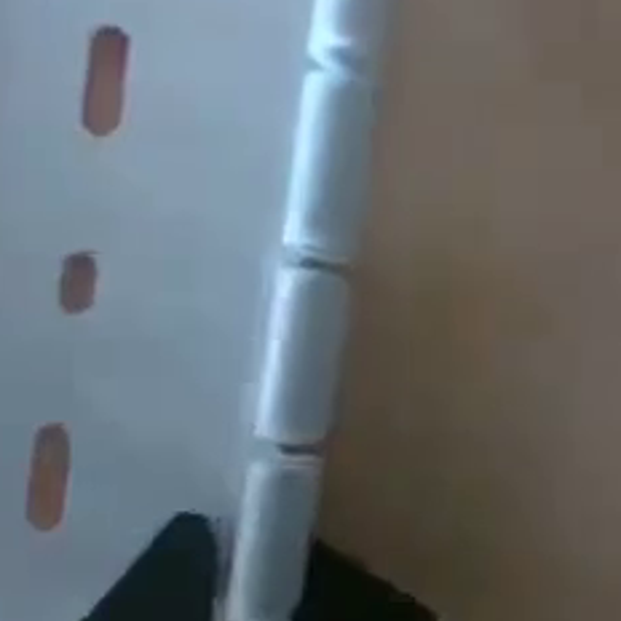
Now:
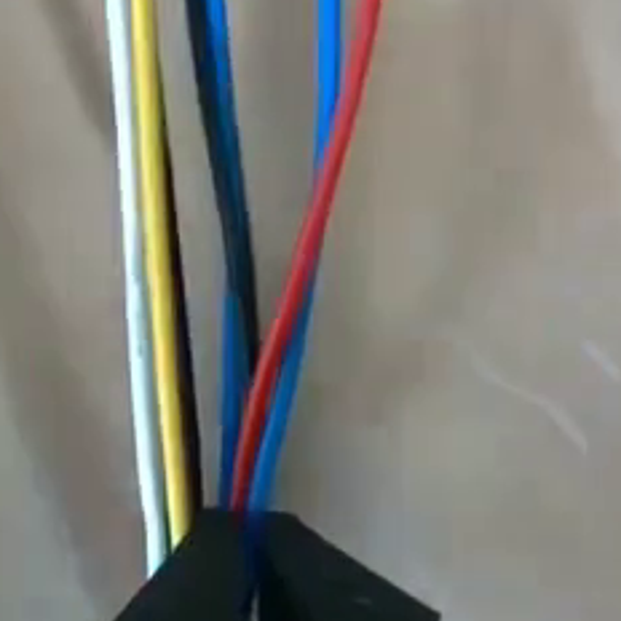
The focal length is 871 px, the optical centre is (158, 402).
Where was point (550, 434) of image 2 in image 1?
out of view
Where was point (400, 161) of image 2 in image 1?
out of view
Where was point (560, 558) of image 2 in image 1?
out of view
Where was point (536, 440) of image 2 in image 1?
out of view
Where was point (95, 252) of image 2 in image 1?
out of view
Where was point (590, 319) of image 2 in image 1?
out of view
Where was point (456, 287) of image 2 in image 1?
out of view
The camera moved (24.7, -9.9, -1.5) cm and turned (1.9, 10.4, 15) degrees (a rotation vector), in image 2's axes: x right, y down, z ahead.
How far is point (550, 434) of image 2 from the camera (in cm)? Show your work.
In image 1: out of view, so can't triangulate
Estimated depth ≈ 11.5 cm
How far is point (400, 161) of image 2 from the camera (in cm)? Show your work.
In image 1: out of view, so can't triangulate
Estimated depth ≈ 11.3 cm
